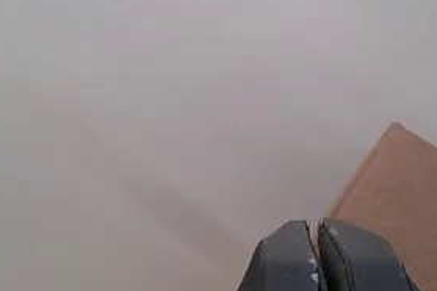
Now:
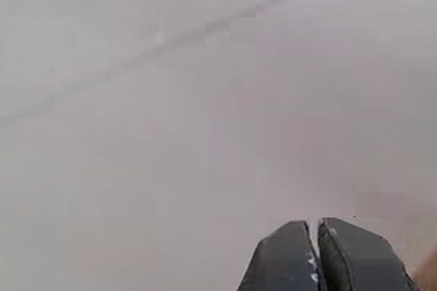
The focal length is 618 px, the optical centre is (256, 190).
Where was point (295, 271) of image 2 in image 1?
on the gripper
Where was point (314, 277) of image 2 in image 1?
on the gripper
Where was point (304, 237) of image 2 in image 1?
on the gripper
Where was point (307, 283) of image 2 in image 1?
on the gripper
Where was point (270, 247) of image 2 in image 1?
on the gripper
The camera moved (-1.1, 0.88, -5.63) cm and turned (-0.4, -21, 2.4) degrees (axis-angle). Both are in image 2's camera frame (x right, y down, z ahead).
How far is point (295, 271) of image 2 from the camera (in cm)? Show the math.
Match in image 1: it moves with the camera, so can't triangulate
Depth ≈ 7.6 cm
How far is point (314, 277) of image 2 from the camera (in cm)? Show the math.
Match in image 1: it moves with the camera, so can't triangulate
Depth ≈ 7.5 cm
